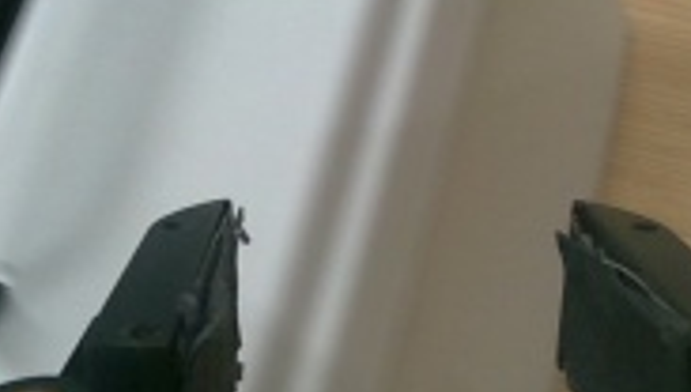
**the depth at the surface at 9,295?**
192 mm

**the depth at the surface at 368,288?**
153 mm

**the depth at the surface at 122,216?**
177 mm

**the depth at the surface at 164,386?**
74 mm

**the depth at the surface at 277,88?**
163 mm

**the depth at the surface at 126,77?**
195 mm

